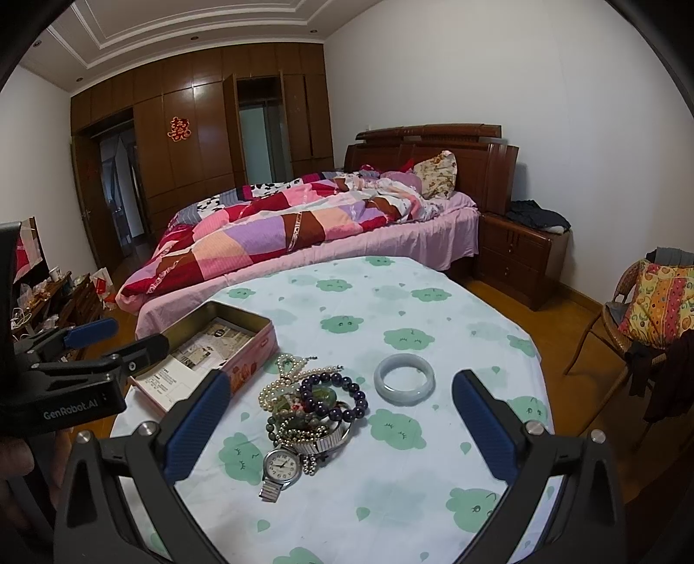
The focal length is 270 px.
* **pixel [387, 329] to the open tin box at [208, 347] straight line:** 28.0 cm
* **camera depth of the silver wristwatch at [280, 469]:** 20.5 cm
* **Euclidean the silver wristwatch at [280, 469]–pixel [207, 214]:** 173.6 cm
